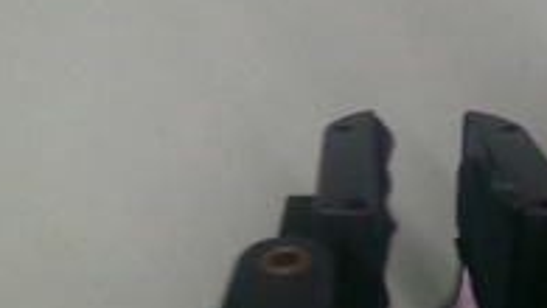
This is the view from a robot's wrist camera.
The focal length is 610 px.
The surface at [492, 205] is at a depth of 78 mm.
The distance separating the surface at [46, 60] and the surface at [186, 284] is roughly 64 mm.
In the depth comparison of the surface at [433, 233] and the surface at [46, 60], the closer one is the surface at [433, 233].
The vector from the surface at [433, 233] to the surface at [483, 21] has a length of 53 mm.
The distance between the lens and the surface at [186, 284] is 133 mm.
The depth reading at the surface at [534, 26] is 138 mm.
